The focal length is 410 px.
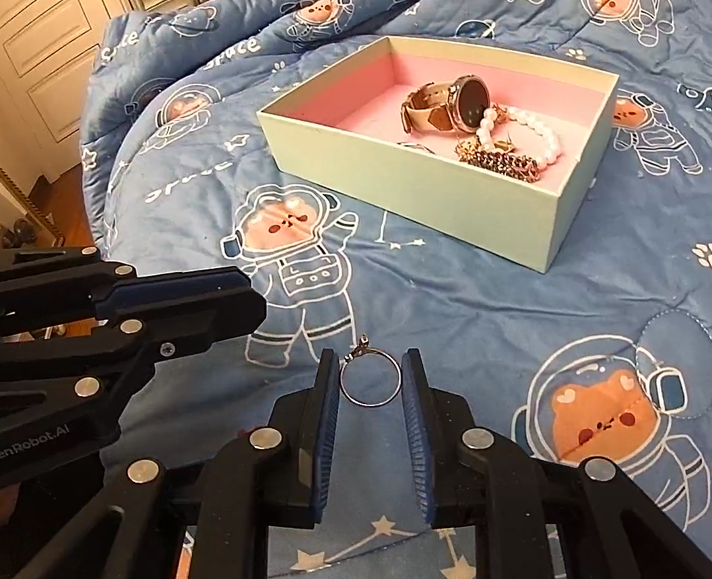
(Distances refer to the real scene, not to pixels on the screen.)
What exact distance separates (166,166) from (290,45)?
0.22 m

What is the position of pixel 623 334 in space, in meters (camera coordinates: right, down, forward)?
(0.121, 0.023, 0.155)

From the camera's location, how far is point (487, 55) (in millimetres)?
260

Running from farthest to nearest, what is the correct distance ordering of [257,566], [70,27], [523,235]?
[70,27]
[523,235]
[257,566]

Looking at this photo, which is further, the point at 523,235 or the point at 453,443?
the point at 523,235

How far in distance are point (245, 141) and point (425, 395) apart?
0.939ft

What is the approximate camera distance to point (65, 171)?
1.99 metres

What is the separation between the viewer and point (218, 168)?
0.30 meters

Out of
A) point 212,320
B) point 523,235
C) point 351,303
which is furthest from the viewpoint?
point 351,303

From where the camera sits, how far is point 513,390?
0.510 ft

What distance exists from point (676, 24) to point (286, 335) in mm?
454

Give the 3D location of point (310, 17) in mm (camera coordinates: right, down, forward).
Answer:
(-56, -317, 397)

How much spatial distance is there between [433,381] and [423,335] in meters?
0.02

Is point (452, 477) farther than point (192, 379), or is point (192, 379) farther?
point (192, 379)

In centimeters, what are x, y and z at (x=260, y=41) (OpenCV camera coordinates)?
(-11.5, -28.6, 40.0)

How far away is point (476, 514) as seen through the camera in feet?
0.23

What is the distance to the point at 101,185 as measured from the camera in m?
0.43

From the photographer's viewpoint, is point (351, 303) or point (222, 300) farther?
point (351, 303)

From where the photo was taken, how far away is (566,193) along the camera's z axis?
0.16m

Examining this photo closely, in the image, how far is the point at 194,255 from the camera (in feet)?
0.79

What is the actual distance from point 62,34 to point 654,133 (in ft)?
8.15

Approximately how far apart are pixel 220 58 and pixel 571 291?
449 millimetres

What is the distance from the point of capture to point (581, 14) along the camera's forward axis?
298mm
